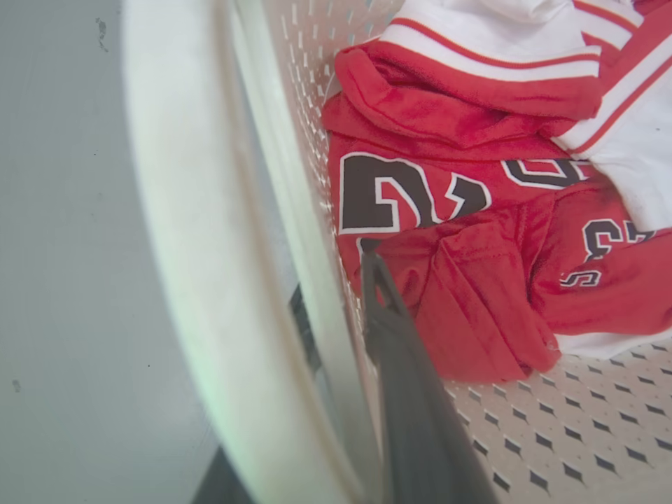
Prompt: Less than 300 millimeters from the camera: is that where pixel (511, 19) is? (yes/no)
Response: Yes.

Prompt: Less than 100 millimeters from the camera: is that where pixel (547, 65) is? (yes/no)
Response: No.

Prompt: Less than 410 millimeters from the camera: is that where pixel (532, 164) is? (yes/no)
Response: Yes.

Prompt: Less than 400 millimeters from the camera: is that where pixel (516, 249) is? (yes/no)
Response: Yes.

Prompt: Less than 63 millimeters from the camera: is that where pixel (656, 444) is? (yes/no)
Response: No.

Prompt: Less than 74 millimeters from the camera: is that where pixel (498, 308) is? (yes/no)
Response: No.

